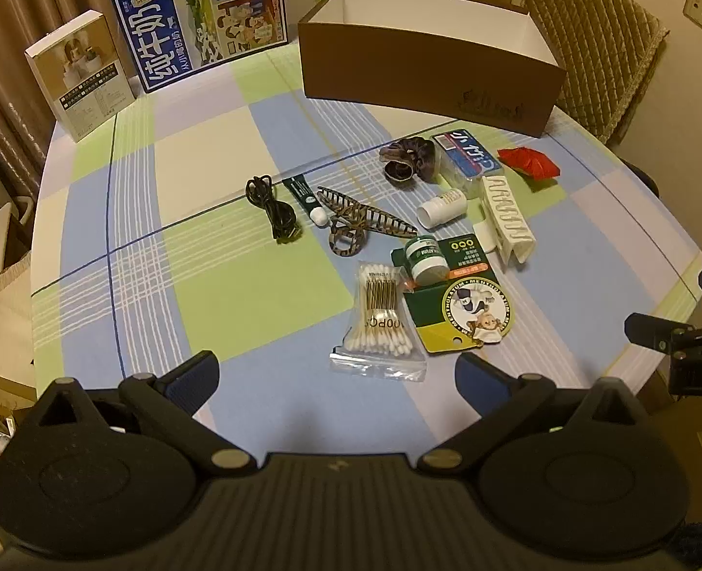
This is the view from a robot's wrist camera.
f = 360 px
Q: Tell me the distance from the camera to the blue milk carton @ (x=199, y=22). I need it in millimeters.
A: 450 mm
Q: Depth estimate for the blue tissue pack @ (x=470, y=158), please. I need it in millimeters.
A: 368 mm
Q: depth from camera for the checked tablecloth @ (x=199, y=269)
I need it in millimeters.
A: 337 mm
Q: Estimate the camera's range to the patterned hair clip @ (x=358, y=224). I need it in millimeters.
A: 334 mm
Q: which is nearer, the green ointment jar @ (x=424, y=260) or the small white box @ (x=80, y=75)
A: the green ointment jar
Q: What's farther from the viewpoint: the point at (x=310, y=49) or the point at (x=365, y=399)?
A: the point at (x=310, y=49)
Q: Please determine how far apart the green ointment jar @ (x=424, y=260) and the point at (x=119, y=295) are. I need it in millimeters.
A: 305 mm
